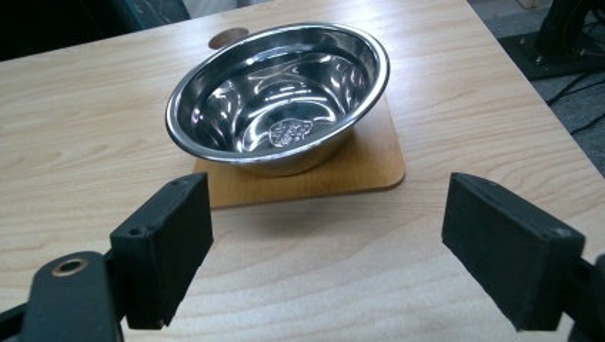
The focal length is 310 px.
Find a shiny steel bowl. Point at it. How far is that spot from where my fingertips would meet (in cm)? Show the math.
Where the fingertips would meet: at (326, 194), depth ~ 11.2 cm
Shiny steel bowl: at (267, 104), depth ~ 23.9 cm
Forward = object depth - fingertip depth = 23.9 - 11.2 = 12.7 cm
Right of the fingertips ~ -3.5 cm
Down from the fingertips ~ -6.0 cm
Total distance = sqrt(forward**2 + right**2 + down**2) = sqrt(12.7**2 + (-3.5)**2 + (-6.0)**2) = 14.5 cm
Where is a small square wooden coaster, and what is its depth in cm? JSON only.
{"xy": [364, 167], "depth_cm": 18.8}
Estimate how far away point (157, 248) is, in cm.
6.6
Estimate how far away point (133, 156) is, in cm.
25.2
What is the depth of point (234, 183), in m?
0.203
